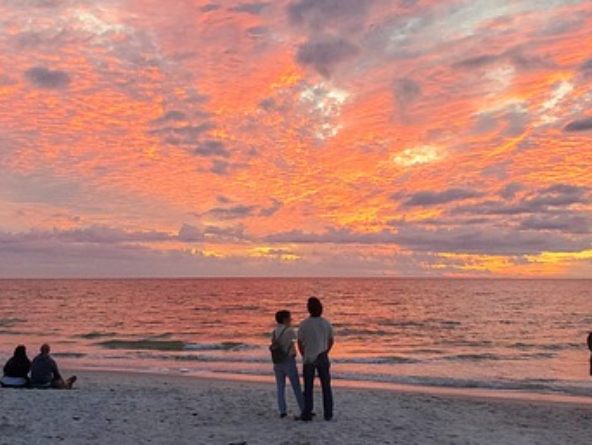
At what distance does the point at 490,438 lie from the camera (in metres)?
14.9

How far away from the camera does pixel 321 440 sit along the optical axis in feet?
45.9

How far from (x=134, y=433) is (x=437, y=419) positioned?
7.51m

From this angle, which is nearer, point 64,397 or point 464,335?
point 64,397

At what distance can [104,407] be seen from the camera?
1794 centimetres

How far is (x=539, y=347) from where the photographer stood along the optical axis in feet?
149

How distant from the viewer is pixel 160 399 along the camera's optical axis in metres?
19.7

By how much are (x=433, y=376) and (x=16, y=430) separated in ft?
67.9

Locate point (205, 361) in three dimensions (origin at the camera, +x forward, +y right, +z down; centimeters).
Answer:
(3850, -512, 792)

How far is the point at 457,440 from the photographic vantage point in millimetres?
14502

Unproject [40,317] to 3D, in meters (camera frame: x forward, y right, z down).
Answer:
(75.95, -28.26, 10.63)

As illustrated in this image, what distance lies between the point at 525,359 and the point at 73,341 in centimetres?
3162

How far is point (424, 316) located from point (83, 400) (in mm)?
62733

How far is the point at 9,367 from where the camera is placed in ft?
72.0

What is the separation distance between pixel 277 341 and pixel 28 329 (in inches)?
1942

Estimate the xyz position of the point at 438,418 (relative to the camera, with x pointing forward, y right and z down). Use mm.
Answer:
(17302, 3731, 5102)

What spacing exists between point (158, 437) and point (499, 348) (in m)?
34.4

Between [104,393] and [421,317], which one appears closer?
[104,393]

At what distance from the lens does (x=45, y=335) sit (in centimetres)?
5474

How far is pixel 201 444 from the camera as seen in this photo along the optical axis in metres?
13.6

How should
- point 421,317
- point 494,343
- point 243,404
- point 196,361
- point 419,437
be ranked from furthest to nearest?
point 421,317 → point 494,343 → point 196,361 → point 243,404 → point 419,437

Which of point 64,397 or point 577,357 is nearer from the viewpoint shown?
point 64,397

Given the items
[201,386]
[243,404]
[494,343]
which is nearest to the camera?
[243,404]
